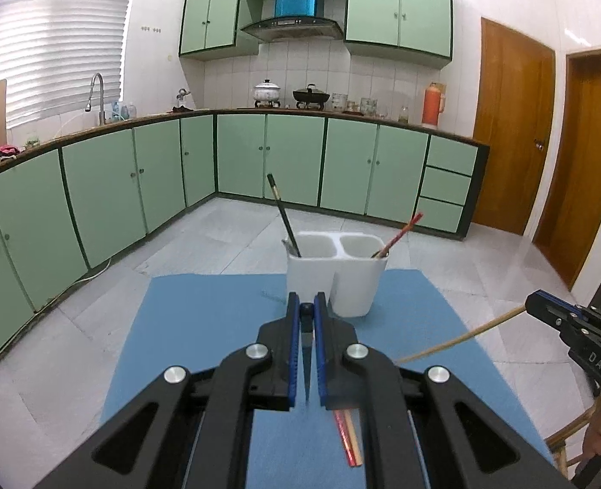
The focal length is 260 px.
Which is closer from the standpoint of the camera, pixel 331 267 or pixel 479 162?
pixel 331 267

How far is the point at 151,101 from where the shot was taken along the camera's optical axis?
1718mm

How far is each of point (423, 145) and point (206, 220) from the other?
5.289ft

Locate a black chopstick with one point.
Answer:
[283, 213]

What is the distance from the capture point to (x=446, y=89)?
5.571 feet

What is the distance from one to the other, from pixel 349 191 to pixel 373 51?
115.6cm

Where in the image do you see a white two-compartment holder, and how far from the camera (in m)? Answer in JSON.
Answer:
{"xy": [336, 276], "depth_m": 0.369}

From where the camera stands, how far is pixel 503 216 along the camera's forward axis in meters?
2.020

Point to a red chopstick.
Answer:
(404,230)

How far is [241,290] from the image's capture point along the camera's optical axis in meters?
0.458

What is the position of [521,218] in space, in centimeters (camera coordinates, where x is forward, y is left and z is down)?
(194.5, -222.4, -24.6)

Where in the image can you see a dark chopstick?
(306,342)

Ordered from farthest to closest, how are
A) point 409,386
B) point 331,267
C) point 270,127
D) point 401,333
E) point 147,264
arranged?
1. point 270,127
2. point 147,264
3. point 401,333
4. point 331,267
5. point 409,386

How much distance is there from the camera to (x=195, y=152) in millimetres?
1810

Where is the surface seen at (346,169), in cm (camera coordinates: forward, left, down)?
(180.3, -33.0, -53.3)

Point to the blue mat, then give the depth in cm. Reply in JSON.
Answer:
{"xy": [202, 324], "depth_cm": 37.9}

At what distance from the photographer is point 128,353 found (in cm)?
30.3

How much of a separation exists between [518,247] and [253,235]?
2269 millimetres

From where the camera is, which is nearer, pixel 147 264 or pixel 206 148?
pixel 147 264

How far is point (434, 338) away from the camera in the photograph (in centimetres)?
37.2

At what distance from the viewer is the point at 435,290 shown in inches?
19.08

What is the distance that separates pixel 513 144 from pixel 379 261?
244.0 centimetres
